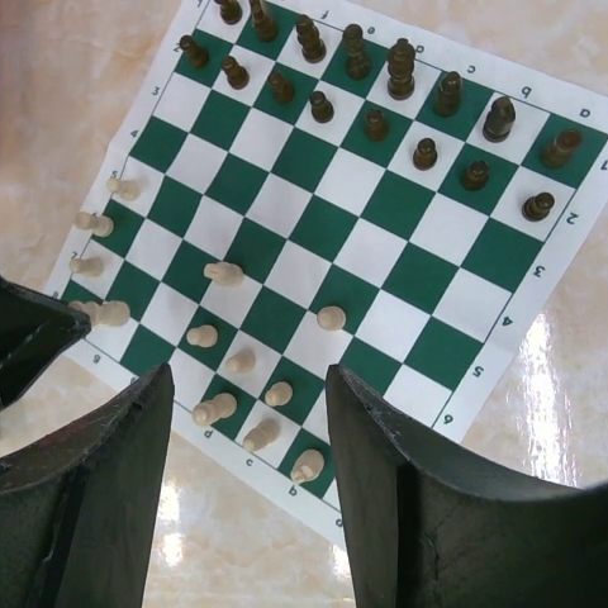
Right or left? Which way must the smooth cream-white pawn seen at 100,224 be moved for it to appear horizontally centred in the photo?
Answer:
right
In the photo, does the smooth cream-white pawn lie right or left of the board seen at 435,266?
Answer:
left
